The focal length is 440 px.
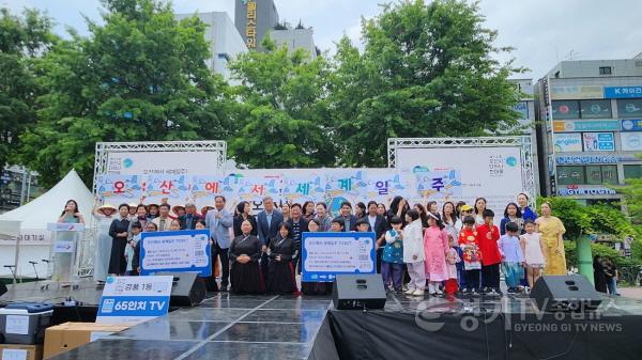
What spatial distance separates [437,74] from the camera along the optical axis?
44.0ft

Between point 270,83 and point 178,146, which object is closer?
point 178,146

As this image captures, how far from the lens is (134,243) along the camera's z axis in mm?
7965

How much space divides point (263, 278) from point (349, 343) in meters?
2.60

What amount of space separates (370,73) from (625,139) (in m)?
27.3

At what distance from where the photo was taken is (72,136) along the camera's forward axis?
12.3m

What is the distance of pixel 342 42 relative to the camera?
48.3 feet

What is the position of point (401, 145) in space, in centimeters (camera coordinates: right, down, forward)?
(181, -77, 980)

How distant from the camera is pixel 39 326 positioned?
512cm

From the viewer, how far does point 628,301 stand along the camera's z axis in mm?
5965

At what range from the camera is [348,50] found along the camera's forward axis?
561 inches

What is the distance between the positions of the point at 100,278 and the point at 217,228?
2.96 meters

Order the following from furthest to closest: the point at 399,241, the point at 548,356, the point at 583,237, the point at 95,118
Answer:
the point at 95,118, the point at 583,237, the point at 399,241, the point at 548,356

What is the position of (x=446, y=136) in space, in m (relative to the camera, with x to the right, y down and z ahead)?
(3.75, -1.31, 13.07)

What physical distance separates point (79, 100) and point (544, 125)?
30456 mm

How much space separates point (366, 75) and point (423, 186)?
16.3ft

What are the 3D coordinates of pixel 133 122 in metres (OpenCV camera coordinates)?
(-5.52, -1.70, 12.88)

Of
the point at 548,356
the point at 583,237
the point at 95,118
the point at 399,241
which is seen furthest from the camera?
the point at 95,118

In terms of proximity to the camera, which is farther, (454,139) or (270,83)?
(270,83)

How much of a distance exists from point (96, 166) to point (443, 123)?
9529 millimetres

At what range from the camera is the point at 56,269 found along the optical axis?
7906 millimetres

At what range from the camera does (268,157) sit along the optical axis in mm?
13570
